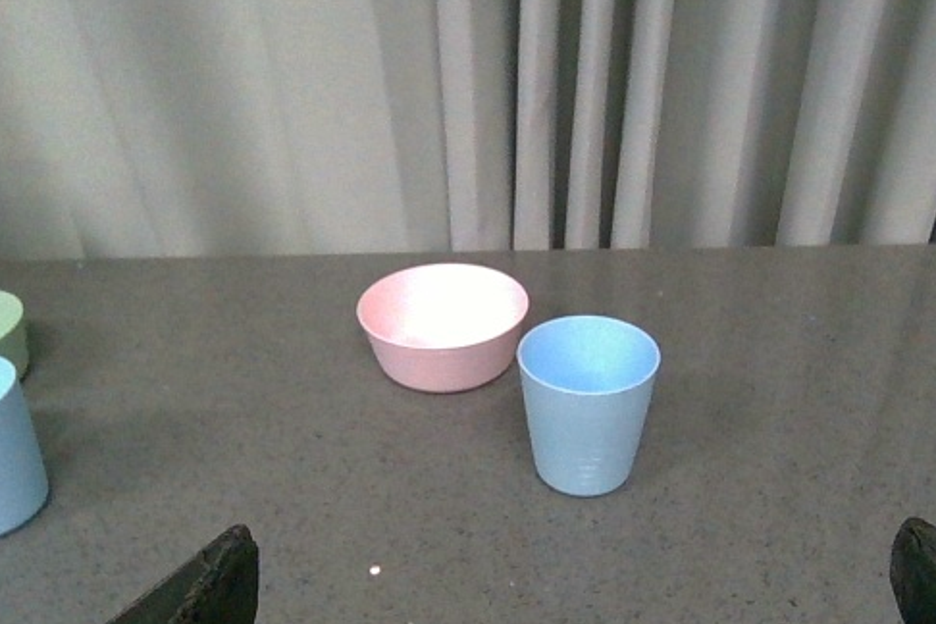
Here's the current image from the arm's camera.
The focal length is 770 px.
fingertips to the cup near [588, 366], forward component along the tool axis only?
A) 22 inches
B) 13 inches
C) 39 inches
B
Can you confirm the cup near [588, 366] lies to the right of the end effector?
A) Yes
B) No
A
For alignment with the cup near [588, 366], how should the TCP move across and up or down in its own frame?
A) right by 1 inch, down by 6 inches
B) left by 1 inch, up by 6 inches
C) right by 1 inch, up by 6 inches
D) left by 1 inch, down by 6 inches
A
